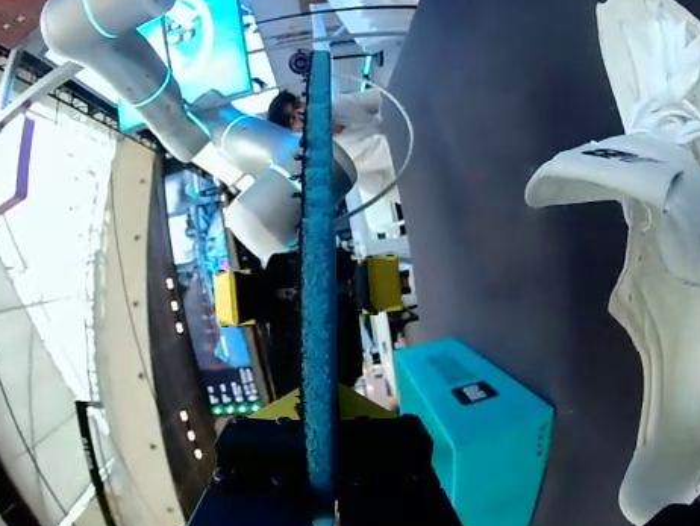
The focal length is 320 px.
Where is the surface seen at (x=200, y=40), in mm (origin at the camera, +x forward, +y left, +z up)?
(1031, 627, 973)

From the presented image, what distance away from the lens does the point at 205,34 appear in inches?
40.35

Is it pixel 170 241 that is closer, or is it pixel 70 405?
pixel 70 405

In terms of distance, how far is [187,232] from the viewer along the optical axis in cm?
598.4

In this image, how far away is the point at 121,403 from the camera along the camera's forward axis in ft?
12.767

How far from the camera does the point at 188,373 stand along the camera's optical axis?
5680mm

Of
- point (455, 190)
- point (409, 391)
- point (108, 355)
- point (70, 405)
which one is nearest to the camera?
point (455, 190)

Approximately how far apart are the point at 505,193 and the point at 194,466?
22.874ft

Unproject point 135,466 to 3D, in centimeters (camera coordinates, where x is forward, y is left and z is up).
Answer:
(365.5, 350.7, -343.9)

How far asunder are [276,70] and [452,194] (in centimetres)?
388.7

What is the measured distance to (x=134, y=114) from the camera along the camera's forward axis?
3.485 ft

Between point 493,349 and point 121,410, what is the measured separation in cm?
564.9

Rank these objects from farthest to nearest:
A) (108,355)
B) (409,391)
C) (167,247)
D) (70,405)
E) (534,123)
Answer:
1. (167,247)
2. (108,355)
3. (70,405)
4. (409,391)
5. (534,123)

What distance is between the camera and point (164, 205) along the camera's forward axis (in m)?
5.807

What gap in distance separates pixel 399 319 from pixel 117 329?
15.493ft

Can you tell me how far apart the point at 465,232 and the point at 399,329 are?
5.265ft

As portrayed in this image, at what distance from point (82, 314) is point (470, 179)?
5.481 metres

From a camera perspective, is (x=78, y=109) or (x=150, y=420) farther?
(x=150, y=420)

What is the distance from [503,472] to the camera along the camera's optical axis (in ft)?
0.983

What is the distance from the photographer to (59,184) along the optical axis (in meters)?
3.245

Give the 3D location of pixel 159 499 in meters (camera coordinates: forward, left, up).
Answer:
(3.709, 3.223, -4.176)

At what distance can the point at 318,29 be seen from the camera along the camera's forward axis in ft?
6.604
